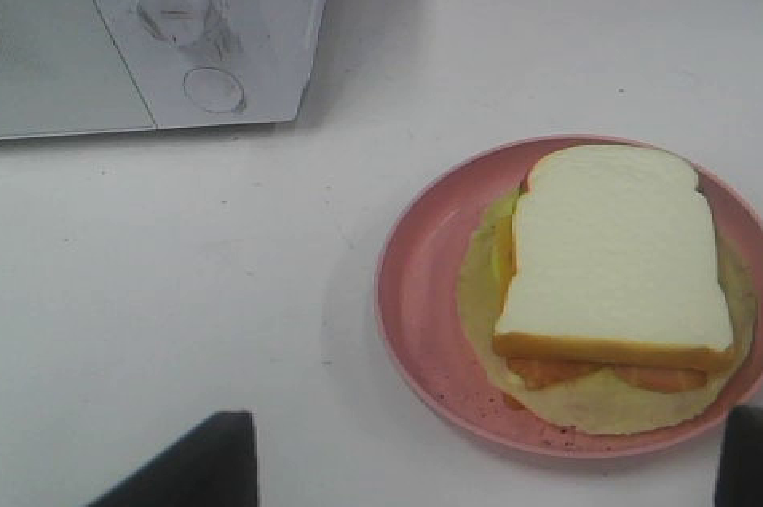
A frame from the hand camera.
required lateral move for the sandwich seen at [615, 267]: right
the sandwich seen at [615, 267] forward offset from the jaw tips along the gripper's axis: 26.4 cm
